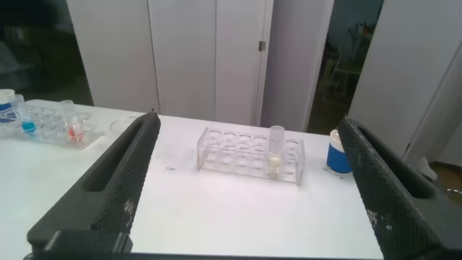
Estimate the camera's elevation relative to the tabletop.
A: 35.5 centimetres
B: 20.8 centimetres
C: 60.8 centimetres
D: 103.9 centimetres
A

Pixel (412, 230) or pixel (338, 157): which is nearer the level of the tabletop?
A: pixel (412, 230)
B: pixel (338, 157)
B

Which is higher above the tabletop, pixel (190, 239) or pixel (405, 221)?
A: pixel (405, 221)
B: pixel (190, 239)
A

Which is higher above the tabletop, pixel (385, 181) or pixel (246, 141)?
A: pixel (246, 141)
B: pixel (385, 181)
B

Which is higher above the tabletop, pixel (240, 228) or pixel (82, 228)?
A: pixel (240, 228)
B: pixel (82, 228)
B

